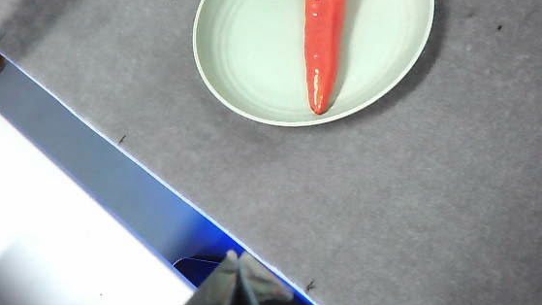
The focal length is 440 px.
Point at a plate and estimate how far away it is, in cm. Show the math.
Location: (251, 38)
Edges: (193, 38), (428, 38)
Apparent size = 428 - 193 = 235 px
True size ≈ 19.4 cm
Distance from the camera = focal length · true size / apparent size = 440 · 19.4 / 235 = 36.3 cm
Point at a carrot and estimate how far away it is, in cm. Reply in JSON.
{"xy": [326, 23], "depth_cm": 34.9}
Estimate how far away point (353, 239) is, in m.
0.325
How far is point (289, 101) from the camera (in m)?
0.367
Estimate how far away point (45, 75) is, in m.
0.461
